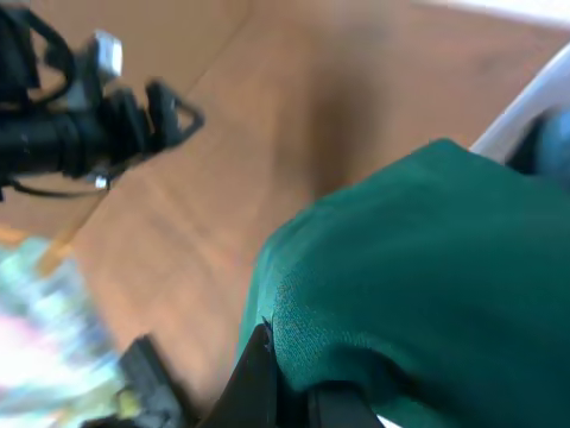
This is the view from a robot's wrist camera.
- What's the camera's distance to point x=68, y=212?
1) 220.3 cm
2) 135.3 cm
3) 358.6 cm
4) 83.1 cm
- 4
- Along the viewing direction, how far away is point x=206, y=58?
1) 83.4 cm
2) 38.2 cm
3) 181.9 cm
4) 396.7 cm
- 1
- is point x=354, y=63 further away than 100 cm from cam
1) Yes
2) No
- 2
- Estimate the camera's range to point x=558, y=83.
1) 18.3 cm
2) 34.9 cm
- 2
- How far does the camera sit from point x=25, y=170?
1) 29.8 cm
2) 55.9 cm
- 1
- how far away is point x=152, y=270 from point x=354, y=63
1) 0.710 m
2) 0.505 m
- 2
